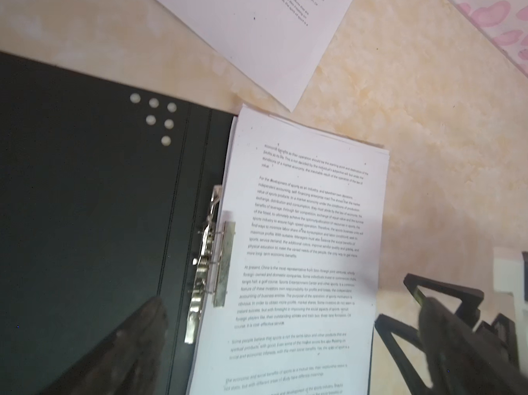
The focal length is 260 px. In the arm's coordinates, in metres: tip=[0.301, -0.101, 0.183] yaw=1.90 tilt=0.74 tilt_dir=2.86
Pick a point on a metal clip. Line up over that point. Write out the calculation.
Metal clip: pixel (216, 252)
Spot straight below the gripper: (202, 241)
Error right in the picture ≈ 0.012 m
Error up in the picture ≈ -0.009 m
Picture right, in the arm's axes = (cos(yaw), sin(yaw)) = (cos(1.90), sin(1.90)) = (-0.323, 0.946)
Picture up, in the arm's axes = (-sin(yaw), cos(yaw)) = (-0.946, -0.323)
Move = error right * picture right + error up * picture up = 0.012 * (-0.323, 0.946) + (-0.009) * (-0.946, -0.323) = (0.005, 0.014) m
New position = tip + move = (0.301, -0.101) + (0.005, 0.014) = (0.306, -0.087) m
Distance to move = sqrt(0.005^2 + 0.014^2) = 0.015 m
Lined up before the move (within 0.02 m)? 0.015 < 0.02, so yes
